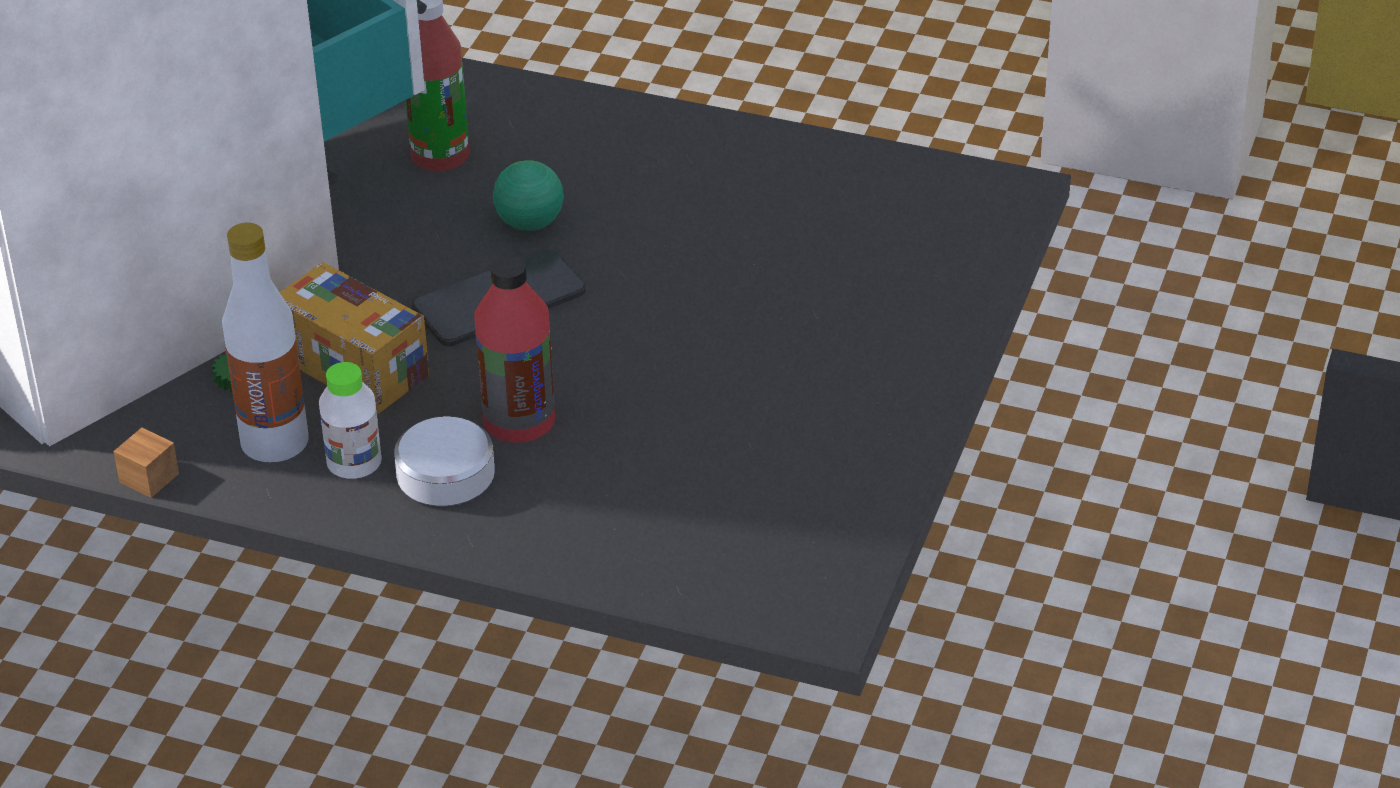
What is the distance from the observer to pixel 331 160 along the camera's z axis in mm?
3027

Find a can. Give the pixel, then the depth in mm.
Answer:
(444,461), 2644 mm

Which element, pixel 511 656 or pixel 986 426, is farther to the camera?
pixel 986 426

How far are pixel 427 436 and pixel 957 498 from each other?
1.215 metres

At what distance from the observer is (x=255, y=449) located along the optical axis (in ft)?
8.834

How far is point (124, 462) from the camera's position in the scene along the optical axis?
8.722 feet

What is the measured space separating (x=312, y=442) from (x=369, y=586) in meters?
0.952

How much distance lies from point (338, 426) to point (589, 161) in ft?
1.632

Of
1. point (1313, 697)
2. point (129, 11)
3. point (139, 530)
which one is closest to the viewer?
point (129, 11)

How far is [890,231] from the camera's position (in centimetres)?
292.9

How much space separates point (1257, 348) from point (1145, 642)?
0.556 metres

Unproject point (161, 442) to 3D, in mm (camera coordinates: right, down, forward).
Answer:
(-465, 42, 2666)

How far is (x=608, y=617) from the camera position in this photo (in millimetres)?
2558

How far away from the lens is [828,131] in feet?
10.006

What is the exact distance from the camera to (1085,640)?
140.40 inches

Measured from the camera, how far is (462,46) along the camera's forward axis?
4481mm

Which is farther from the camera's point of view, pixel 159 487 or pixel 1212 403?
pixel 1212 403

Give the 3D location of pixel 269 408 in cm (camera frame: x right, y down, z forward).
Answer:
(-37.1, 1.2, 265.8)
